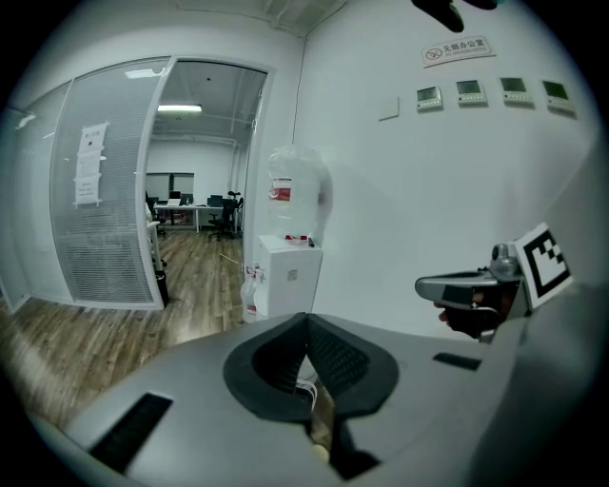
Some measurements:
What is the distance between the camera and the dispenser located at [282, 277]?
Looks like 26.2 inches.
ok so the point at [287, 160] and the point at [203, 186], which one is further away from the camera in this shot
My answer is the point at [203, 186].
Distance of the point at [217, 238] from the lens?
The camera is 133.9 inches from the point at [217, 238].
I want to know how far the point at [181, 168] is from the camera.
It's roughly 125.1 inches from the lens.
how far the dispenser located at [282, 277] from the point at [286, 224]
approx 9.7 inches
